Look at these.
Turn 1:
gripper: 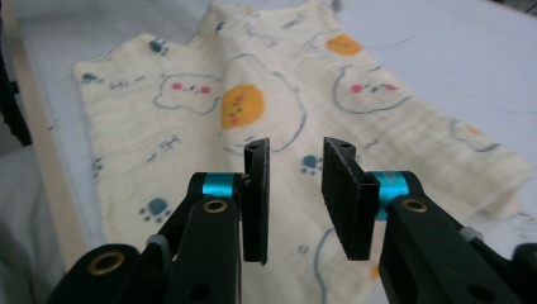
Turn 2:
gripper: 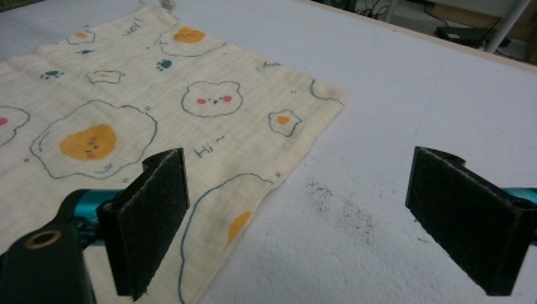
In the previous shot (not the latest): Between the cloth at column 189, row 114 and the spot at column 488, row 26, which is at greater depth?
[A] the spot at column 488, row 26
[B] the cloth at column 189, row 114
A
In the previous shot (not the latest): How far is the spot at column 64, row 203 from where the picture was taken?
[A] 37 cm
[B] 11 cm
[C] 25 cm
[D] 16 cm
D
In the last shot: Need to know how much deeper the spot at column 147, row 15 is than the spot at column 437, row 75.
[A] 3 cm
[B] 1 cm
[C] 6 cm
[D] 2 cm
C
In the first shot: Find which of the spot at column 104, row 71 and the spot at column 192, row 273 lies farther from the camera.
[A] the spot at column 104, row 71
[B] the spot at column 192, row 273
A
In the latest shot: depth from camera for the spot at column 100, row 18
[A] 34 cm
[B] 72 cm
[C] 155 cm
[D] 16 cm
A
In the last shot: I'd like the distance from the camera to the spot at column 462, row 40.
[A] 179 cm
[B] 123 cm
A
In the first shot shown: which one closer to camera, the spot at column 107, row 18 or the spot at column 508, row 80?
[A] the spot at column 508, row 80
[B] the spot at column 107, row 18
A
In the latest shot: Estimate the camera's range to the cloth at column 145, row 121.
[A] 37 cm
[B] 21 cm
B
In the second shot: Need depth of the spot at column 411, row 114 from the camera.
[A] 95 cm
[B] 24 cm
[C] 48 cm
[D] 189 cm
B
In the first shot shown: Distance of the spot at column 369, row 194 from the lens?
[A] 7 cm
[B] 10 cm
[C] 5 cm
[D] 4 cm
A
